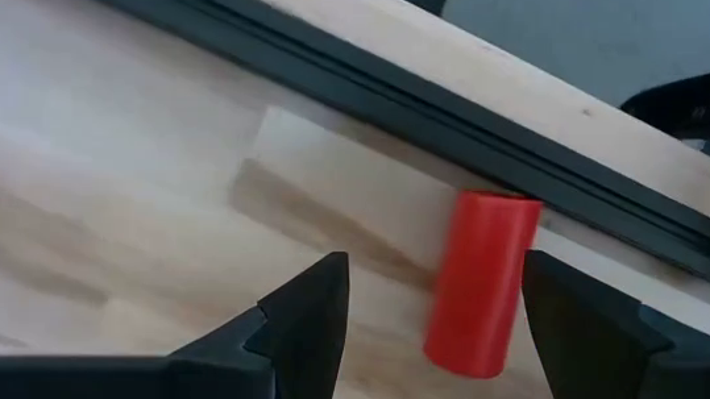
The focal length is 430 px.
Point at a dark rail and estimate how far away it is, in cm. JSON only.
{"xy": [401, 98], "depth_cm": 14.6}
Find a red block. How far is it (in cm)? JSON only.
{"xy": [481, 283], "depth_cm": 14.0}
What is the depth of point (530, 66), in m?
0.161
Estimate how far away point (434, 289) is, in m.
0.167
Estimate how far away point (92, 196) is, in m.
0.155
